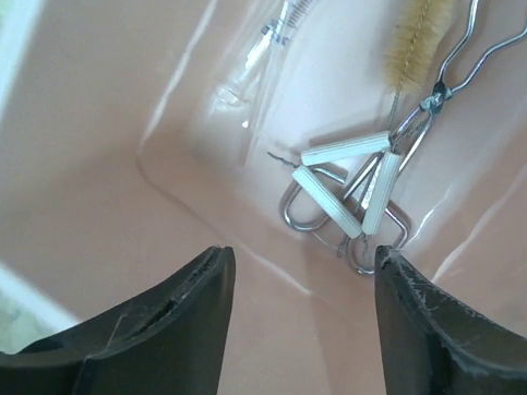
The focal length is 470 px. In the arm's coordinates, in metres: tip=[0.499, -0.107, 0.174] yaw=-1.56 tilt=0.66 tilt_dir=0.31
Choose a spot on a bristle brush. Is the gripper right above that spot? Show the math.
Bristle brush: at (424, 21)
Spot straight below the gripper: (366, 172)
Error right in the picture ≈ 0.031 m
Error up in the picture ≈ 0.086 m
Picture right, in the arm's axes = (cos(yaw), sin(yaw)) = (cos(-1.56), sin(-1.56)) = (0.011, -1.000)
Picture up, in the arm's axes = (-sin(yaw), cos(yaw)) = (1.000, 0.011)
Move = error right × picture right + error up × picture up = 0.031 × (0.011, -1.000) + 0.086 × (1.000, 0.011) = (0.086, -0.030) m
New position = tip + move = (0.499, -0.107) + (0.086, -0.030) = (0.585, -0.137) m
Distance to move = √(0.086² + (-0.030)²) = 0.091 m
Lined up (within 0.02 m)? 0.091 ≥ 0.02, so no
